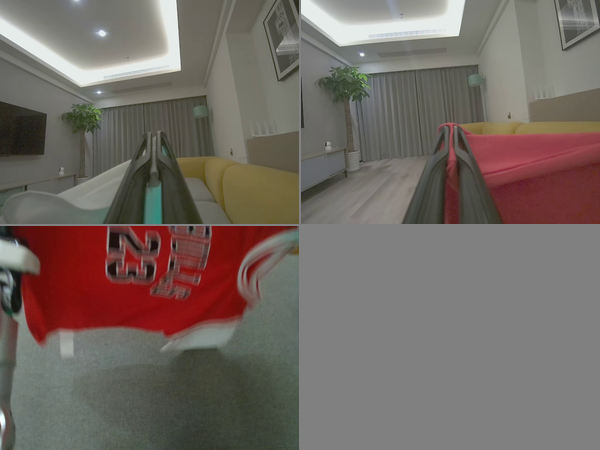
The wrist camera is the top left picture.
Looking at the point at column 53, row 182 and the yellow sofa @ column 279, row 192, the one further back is the point at column 53, row 182.
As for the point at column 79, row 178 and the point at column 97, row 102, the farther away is the point at column 97, row 102.
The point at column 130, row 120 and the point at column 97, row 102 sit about 1.05 m from each other.
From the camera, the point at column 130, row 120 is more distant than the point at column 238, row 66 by 2.08 m.
